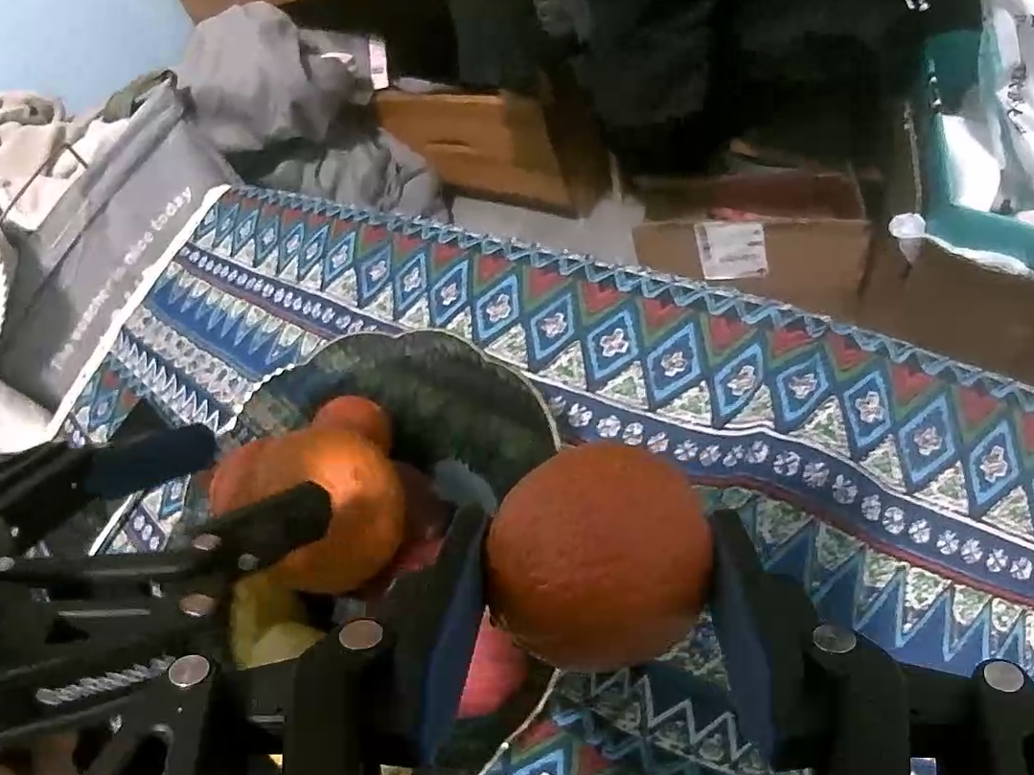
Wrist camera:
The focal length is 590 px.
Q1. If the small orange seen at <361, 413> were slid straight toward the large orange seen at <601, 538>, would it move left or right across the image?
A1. right

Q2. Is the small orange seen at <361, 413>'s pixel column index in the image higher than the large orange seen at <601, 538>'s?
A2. no

